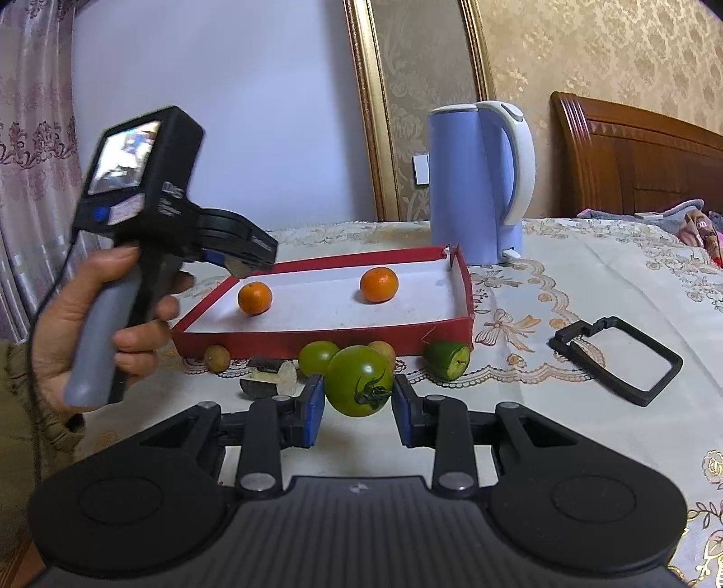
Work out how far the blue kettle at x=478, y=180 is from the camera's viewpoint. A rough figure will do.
Approximately 0.42 m.
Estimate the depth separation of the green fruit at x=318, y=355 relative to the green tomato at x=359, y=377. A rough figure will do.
The green fruit at x=318, y=355 is farther by 0.14 m.
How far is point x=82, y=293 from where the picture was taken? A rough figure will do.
Looks like 0.15 m.
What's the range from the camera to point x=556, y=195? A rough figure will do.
0.98 m.
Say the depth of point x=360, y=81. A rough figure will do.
0.84 m.
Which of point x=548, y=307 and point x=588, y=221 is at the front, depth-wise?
Point x=548, y=307 is in front.
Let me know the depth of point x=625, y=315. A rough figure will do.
It's roughly 0.28 m from the lens.
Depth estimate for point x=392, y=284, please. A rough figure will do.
Estimated at 0.39 m.
